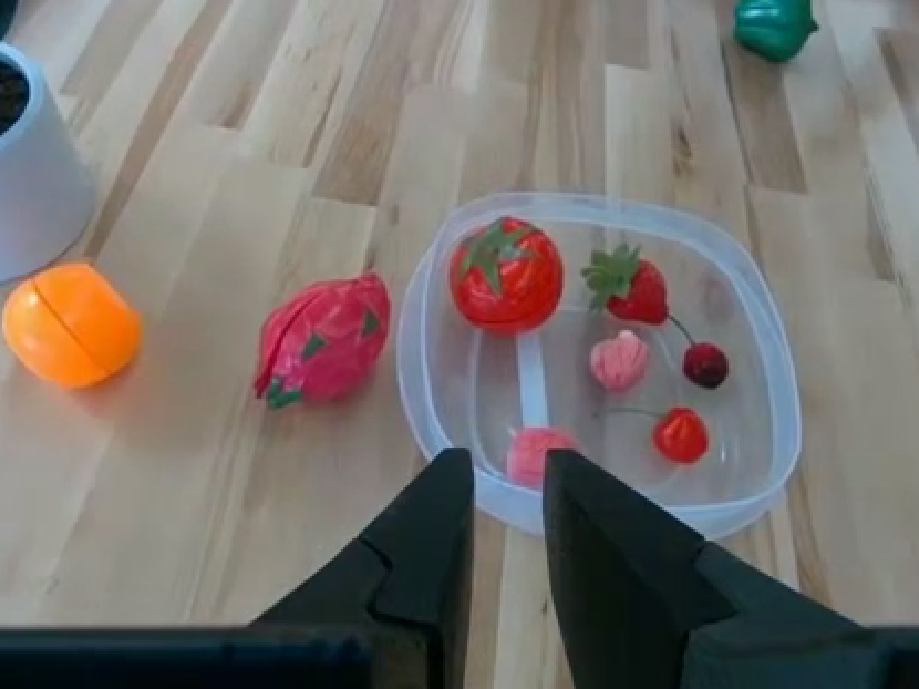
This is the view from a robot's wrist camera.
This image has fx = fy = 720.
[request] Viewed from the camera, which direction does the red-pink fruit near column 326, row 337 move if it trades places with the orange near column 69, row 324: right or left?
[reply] left
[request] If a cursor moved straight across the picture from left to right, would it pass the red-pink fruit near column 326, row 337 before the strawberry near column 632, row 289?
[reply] yes
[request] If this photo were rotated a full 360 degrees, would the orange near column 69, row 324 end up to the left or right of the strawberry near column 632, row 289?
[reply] left
